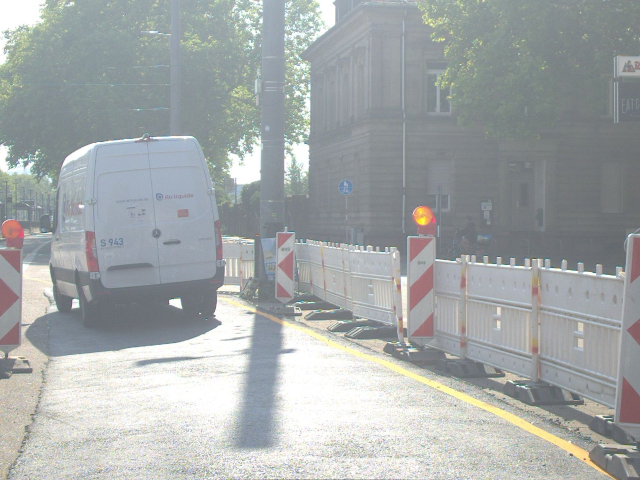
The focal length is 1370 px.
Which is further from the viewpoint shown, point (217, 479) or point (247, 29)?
point (247, 29)

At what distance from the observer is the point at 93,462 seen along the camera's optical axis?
8.40 metres

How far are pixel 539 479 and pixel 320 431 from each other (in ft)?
7.05

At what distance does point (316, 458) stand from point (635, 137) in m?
49.5

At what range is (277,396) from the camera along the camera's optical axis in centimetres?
1088

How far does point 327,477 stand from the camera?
755 centimetres

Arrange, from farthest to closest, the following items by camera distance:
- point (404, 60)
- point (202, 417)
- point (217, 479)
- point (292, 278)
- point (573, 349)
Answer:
point (404, 60)
point (292, 278)
point (573, 349)
point (202, 417)
point (217, 479)

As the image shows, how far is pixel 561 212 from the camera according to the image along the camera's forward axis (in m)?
55.2

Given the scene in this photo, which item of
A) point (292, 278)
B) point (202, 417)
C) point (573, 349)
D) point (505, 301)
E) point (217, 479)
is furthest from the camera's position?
point (292, 278)

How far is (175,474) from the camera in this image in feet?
25.7

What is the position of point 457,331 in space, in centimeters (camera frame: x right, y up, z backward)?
(138, -91, -1376)

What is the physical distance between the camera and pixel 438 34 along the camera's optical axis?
54.5m

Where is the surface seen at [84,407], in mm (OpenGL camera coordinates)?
(-1956, -1385, -11391)

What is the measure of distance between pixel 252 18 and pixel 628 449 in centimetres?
6843

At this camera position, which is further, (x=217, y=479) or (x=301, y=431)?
(x=301, y=431)

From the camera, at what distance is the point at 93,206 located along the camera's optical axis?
19211mm

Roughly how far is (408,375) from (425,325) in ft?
6.50

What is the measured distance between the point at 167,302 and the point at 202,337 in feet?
10.6

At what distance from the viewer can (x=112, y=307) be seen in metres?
19.4

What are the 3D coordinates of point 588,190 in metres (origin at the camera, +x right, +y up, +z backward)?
(10.85, 1.99, -55.45)

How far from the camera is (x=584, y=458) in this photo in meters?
7.80

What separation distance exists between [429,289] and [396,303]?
370cm

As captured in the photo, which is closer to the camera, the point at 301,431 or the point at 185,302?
the point at 301,431
